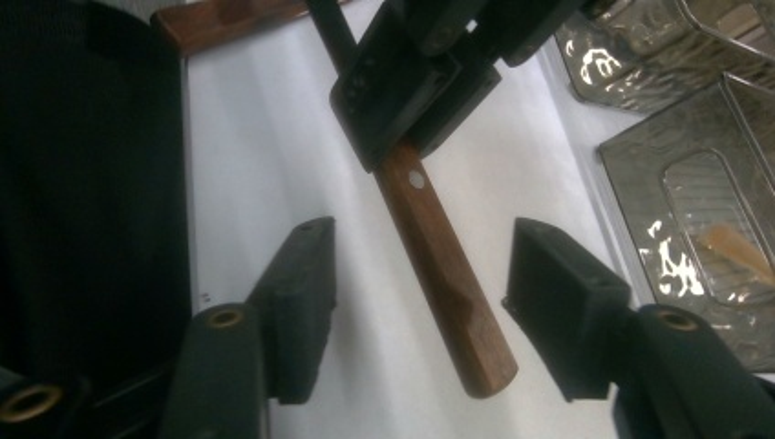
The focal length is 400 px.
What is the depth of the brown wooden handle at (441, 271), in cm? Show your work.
True size ≈ 1.4 cm
Edges: (419, 281), (466, 260)
Size in pixels = √((466 - 419)² + (281 - 260)²) = 51 px
Depth = focal length · true size / size in pixels = 400 · 1.4 / 51 = 11.0 cm
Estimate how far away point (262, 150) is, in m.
0.149
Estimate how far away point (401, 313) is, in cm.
15.4
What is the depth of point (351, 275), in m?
0.149
